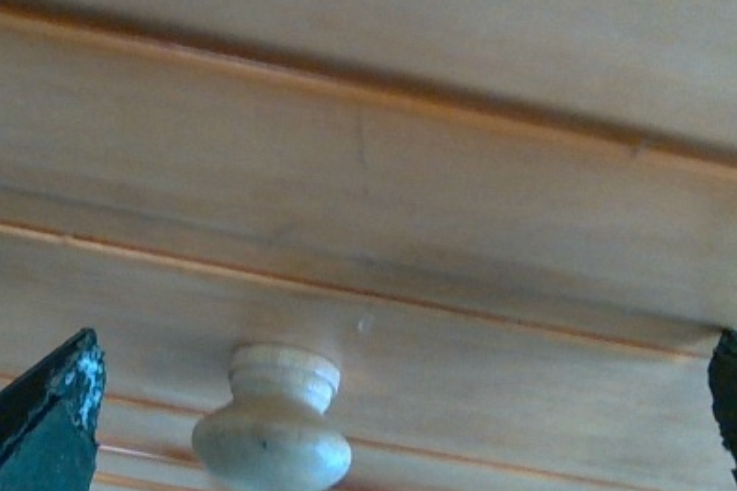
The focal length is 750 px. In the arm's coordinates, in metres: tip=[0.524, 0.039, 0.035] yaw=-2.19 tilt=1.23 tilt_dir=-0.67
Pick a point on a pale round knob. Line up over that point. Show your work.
Pale round knob: pixel (271, 420)
Spot straight below the gripper: (393, 343)
Offset right in the picture ≈ -0.015 m
Offset up in the picture ≈ -0.005 m
Picture right, in the arm's axes = (cos(yaw), sin(yaw)) = (cos(-2.19), sin(-2.19)) = (-0.580, -0.814)
Picture up, in the arm's axes = (-sin(yaw), cos(yaw)) = (0.814, -0.580)
Move = offset right · picture right + offset up · picture up = -0.015 · (-0.580, -0.814) + (-0.005) · (0.814, -0.580) = (0.005, 0.015) m
New position = tip + move = (0.524, 0.039) + (0.005, 0.015) = (0.529, 0.054) m
Distance to move = √(0.005² + 0.015²) = 0.016 m
Lined up already (within 0.02 m)? 0.016 < 0.02, so yes
